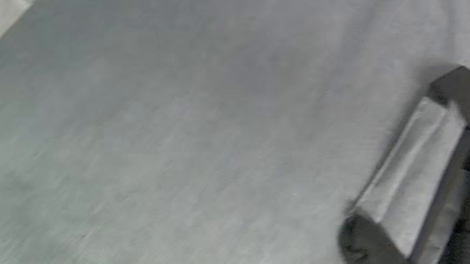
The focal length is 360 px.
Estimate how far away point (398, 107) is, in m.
0.271
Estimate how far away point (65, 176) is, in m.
0.207
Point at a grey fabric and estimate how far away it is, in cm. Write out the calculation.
Position in the image: (134, 176)
Edges: (32, 6), (420, 221)
Apparent span = √((420 - 32)² + (221 - 6)²) = 444 px
True span ≈ 27.9 cm
Distance = focal length · true span / apparent span = 360 · 27.9 / 444 = 22.6 cm
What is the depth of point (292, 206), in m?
0.239
